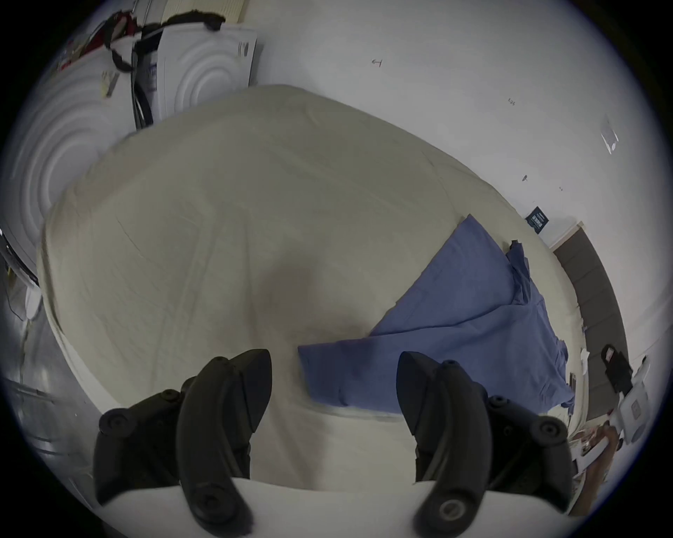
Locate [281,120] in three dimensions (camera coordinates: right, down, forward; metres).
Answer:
(-0.138, -0.371, 0.391)

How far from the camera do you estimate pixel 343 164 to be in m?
0.335

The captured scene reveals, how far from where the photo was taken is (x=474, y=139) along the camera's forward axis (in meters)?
0.701

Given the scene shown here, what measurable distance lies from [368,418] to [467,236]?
36.3cm

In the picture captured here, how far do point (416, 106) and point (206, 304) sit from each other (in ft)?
3.599

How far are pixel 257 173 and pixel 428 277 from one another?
285 mm

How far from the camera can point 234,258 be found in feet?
0.601

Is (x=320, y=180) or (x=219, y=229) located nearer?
(x=219, y=229)

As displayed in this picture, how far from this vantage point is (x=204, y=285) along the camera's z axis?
16.0 centimetres

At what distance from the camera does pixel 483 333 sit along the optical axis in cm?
22.9

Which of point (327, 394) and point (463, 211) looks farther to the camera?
point (463, 211)

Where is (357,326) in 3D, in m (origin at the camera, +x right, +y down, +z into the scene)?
(0.020, 0.055, 0.186)

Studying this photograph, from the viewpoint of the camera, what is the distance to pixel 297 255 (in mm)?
207

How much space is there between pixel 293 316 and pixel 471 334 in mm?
232

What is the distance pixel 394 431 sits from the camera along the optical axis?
142 mm

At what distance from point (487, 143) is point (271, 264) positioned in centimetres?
115.5

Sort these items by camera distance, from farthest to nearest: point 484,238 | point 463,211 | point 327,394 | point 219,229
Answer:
1. point 463,211
2. point 484,238
3. point 219,229
4. point 327,394

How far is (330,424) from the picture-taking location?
0.439 feet

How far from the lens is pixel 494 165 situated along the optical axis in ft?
2.449

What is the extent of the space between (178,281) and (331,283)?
0.508 feet

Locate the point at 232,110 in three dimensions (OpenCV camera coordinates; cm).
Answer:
(-29.0, -44.6, 38.5)

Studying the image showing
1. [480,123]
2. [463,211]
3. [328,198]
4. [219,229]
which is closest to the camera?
[219,229]

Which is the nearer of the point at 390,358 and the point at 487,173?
the point at 390,358
